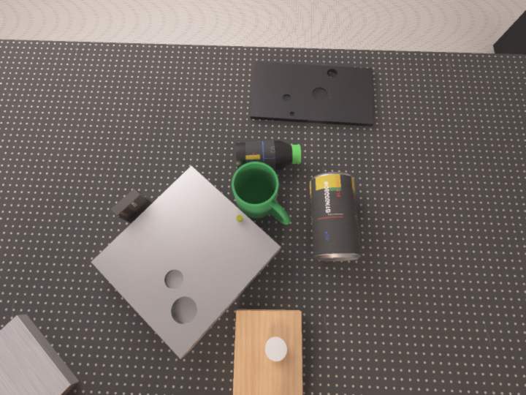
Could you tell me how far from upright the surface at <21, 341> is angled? 90°
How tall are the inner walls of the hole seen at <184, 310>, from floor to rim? 0.7 inches
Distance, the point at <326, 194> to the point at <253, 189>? 4.9 inches
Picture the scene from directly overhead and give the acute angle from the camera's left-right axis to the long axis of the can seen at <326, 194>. 89°
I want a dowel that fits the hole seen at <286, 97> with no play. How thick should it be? 0.6 inches
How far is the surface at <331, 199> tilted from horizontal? 16°
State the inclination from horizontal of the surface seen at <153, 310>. 0°
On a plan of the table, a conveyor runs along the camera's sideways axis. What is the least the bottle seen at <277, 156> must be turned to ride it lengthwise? 3°
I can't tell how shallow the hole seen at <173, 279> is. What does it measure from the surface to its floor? 0.4 inches
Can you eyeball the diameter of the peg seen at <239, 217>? 0.4 inches
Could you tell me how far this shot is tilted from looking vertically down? 16°
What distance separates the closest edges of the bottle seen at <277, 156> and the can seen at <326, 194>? 1.4 inches
